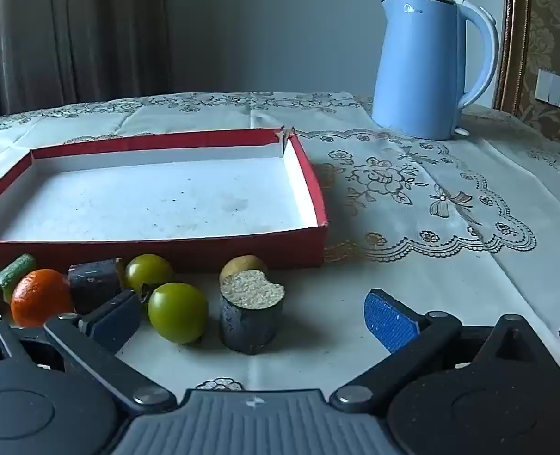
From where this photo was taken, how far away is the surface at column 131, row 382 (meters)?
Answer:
0.060 meters
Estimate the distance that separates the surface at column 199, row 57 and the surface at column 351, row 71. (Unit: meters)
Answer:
0.577 meters
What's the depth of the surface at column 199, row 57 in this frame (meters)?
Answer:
1.188 meters
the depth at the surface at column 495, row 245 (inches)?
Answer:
10.9 inches
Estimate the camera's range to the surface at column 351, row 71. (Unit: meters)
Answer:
1.084 meters
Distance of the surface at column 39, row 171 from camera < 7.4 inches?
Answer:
no
